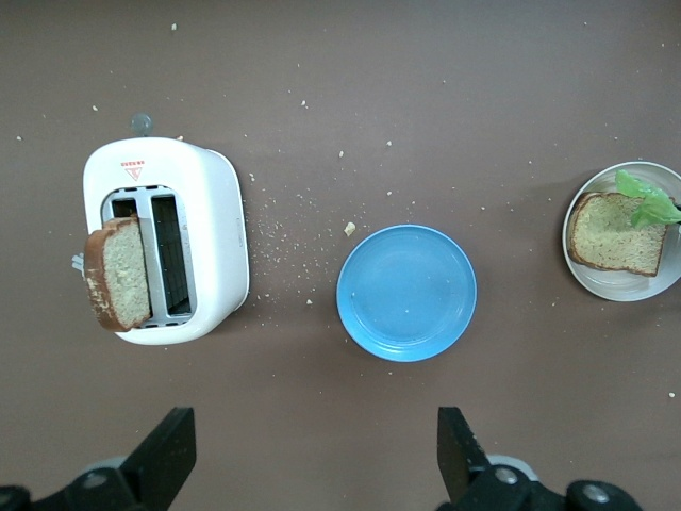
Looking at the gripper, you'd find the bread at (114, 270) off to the left in this shot.
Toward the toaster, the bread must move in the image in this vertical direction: up.
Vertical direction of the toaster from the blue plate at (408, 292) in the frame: up
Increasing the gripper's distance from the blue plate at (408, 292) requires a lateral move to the left.
